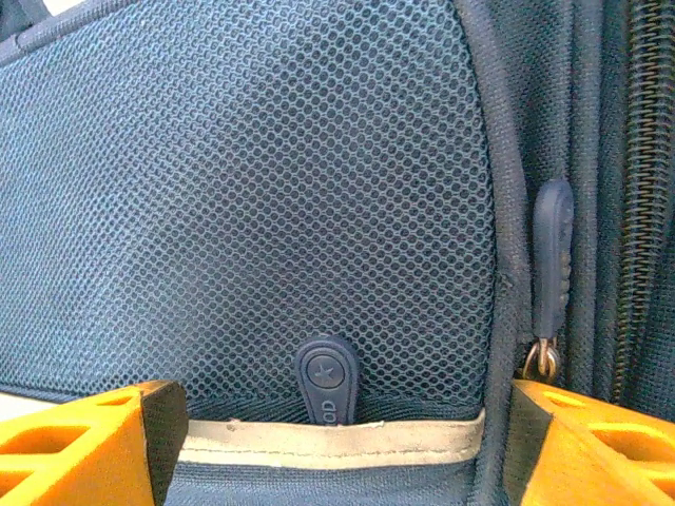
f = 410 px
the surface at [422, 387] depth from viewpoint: 91 millimetres
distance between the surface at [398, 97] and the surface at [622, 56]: 51 millimetres
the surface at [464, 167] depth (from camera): 84 millimetres
